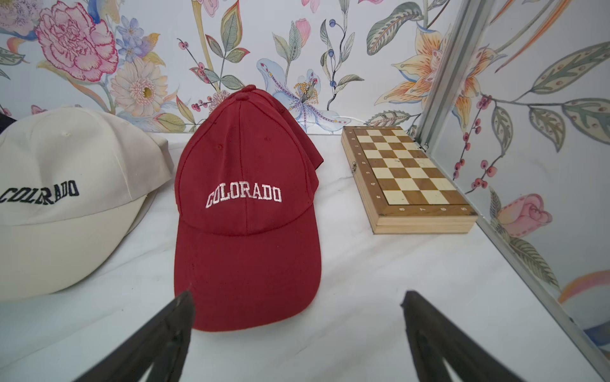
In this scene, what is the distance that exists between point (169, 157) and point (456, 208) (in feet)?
1.359

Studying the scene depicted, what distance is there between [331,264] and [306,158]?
12.7cm

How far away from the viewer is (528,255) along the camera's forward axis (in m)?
0.295

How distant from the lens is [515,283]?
22.4 centimetres

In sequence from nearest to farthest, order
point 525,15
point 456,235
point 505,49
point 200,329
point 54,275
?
point 200,329 → point 54,275 → point 456,235 → point 525,15 → point 505,49

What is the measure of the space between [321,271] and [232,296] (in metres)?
0.095

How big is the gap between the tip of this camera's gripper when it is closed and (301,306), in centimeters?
11.4

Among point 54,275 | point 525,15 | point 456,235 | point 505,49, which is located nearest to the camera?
point 54,275

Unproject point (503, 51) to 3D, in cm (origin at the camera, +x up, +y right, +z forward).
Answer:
(19.4, 32.7, 33.8)

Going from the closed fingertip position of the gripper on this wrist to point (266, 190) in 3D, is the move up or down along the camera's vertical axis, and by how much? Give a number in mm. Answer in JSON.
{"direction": "up", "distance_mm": 44}

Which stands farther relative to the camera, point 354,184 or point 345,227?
point 354,184

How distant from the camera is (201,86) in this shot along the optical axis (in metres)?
0.480

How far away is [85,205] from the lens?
0.811 ft

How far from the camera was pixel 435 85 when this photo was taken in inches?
18.06

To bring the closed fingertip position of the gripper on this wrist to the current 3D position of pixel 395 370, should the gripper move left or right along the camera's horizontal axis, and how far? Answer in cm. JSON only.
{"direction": "right", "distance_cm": 7.7}

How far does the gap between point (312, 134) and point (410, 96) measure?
0.234 metres

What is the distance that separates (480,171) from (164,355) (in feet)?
1.575

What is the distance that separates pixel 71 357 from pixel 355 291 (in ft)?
0.811

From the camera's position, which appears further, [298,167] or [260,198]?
[298,167]

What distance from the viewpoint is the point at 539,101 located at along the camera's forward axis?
0.936 ft

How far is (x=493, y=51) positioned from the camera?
35.5 centimetres

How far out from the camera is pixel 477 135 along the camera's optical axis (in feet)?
1.244

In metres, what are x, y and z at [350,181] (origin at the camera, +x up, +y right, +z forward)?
(0.002, 0.087, 0.354)

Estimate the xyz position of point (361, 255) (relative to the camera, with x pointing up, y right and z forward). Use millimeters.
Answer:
(-78, 74, 248)

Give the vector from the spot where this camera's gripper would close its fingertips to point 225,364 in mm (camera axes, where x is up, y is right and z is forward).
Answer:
(-85, -58, 76)

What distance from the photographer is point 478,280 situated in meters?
0.227

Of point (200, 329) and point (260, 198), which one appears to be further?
point (260, 198)
